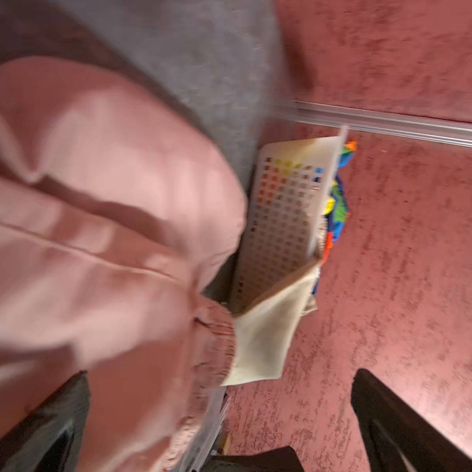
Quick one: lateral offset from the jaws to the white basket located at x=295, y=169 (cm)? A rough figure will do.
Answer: My estimate is 10 centimeters to the right.
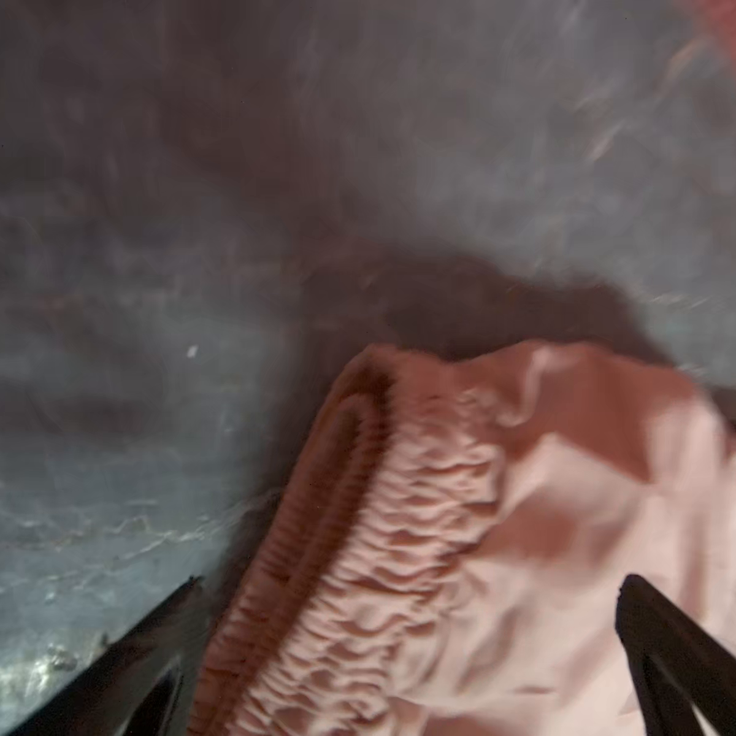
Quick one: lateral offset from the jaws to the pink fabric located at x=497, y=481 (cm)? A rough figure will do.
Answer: My estimate is 3 centimeters to the right.
